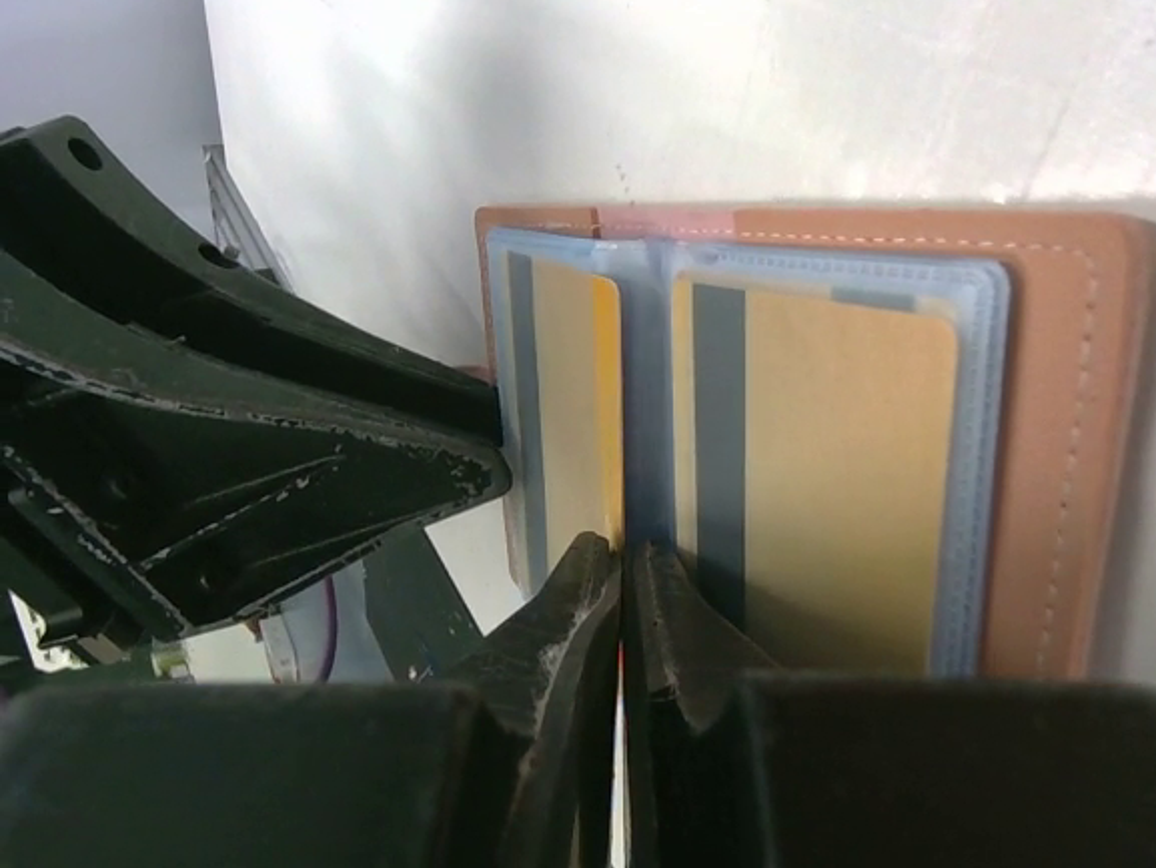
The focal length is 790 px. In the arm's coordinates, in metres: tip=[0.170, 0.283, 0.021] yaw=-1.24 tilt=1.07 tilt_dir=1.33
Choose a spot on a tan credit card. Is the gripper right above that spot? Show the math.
Tan credit card: at (812, 403)
Spot straight below the gripper: (652, 542)
Gap right in the picture ≈ 0.037 m
Gap up in the picture ≈ 0.038 m
Picture right, in the arm's axes = (cos(yaw), sin(yaw)) = (cos(-1.24), sin(-1.24)) = (0.325, -0.946)
Picture up, in the arm's axes = (-sin(yaw), cos(yaw)) = (0.946, 0.325)
Move = gap right × picture right + gap up × picture up = 0.037 × (0.325, -0.946) + 0.038 × (0.946, 0.325) = (0.048, -0.023) m
Goal = tip + move = (0.170, 0.283) + (0.048, -0.023) = (0.218, 0.260) m
Distance to move = √(0.048² + (-0.023)²) = 0.053 m
Lined up (within 0.02 m)? 0.053 ≥ 0.02, so no
